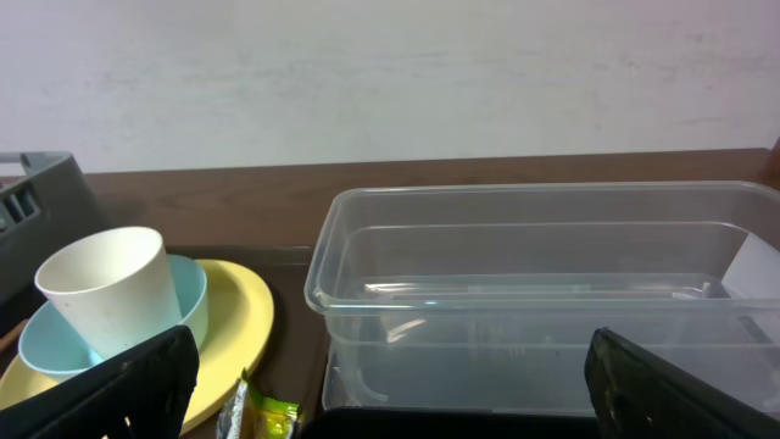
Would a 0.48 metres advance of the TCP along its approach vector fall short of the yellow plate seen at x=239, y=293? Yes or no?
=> no
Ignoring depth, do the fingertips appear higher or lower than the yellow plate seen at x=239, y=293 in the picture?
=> lower
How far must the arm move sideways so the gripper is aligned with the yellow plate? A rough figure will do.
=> left by 0.13 metres
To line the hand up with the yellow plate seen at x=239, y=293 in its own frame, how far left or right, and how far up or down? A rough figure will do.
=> left by 0.13 metres, then down by 0.13 metres
